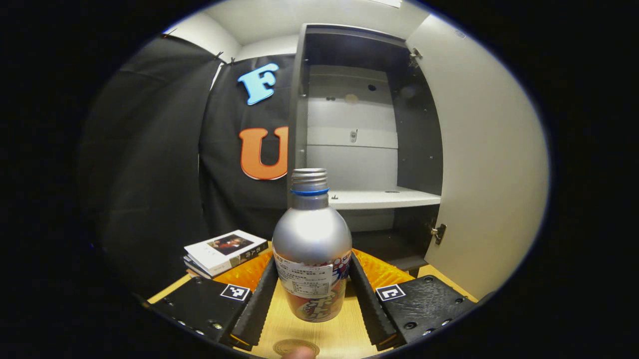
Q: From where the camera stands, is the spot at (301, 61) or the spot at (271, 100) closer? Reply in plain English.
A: The spot at (301, 61) is nearer the lens.
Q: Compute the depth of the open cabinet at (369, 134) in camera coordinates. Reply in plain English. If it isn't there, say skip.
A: Roughly 531mm.
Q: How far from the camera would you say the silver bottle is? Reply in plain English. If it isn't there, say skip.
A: 93mm.
